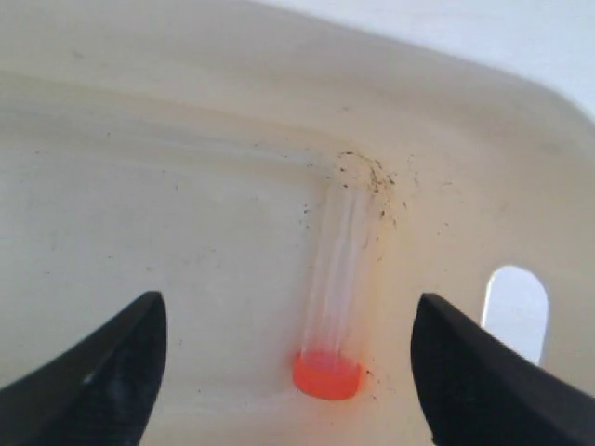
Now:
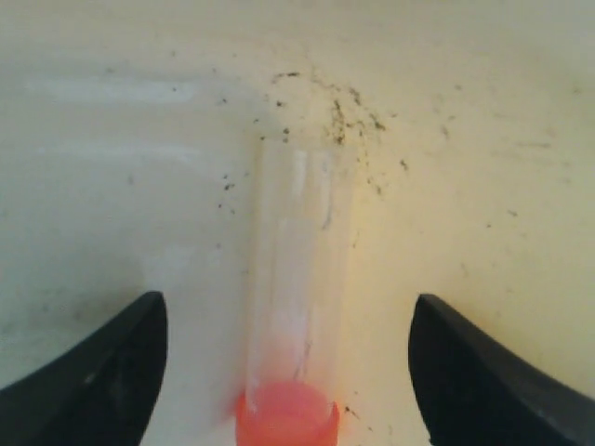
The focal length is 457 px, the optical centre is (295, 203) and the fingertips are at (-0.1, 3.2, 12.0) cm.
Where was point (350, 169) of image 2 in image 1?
[380, 210]
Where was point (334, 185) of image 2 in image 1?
[369, 219]
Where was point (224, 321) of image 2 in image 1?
[294, 293]
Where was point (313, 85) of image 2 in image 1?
[361, 159]
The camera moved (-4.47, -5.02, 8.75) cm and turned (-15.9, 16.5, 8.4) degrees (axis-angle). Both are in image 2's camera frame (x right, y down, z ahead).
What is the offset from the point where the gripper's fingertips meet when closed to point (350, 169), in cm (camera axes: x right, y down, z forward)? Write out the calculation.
Same point in image 1: (380, 210)
Lens distortion: small
Without the rotation = (380, 210) rotated by (15.9, -16.5, -8.4) degrees = (238, 77)
Shift in x = 238 - 350 = -112 px
Pixels from centre = 238 - 295 = -57 px
Depth = (focal length · move right - pixels from centre · move ahead) / shift = (457 · (-4.47) - (-57) · 8.75) / (-112) = (-2042.79 - (-498.75)) / (-112) = -1544.04 / (-112) = 13.8 cm
Right of the camera = (x - centre x) · depth / focal length = (350 - 295) · 13.8 / 457 = 1.7 cm
Down from the camera = (y - centre y) · depth / focal length = (169 - 203) · 13.8 / 457 = -1.0 cm
Offset = (right, down, depth) - fingertips = (1.7, -1.0, 13.8) - (-0.1, 3.2, 12.0) = (1.8, -4.2, 1.8) cm
Would the fingertips close on that exact spot? no
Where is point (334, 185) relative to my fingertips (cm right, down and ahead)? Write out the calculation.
Same point in image 1: (369, 219)
Lens distortion: small
Without the rotation = (369, 219) rotated by (15.9, -16.5, -8.4) degrees = (228, 88)
Shift in x = 228 - 334 = -106 px
Pixels from centre = 228 - 295 = -67 px
Depth = (focal length · move right - pixels from centre · move ahead) / shift = (457 · (-4.47) - (-67) · 8.75) / (-106) = (-2042.79 - (-586.25)) / (-106) = -1456.54 / (-106) = 13.7 cm
Right of the camera = (x - centre x) · depth / focal length = (334 - 295) · 13.7 / 457 = 1.2 cm
Down from the camera = (y - centre y) · depth / focal length = (185 - 203) · 13.7 / 457 = -0.5 cm
Offset = (right, down, depth) - fingertips = (1.2, -0.5, 13.7) - (-0.1, 3.2, 12.0) = (1.3, -3.7, 1.7) cm
Would the fingertips close on that exact spot? no
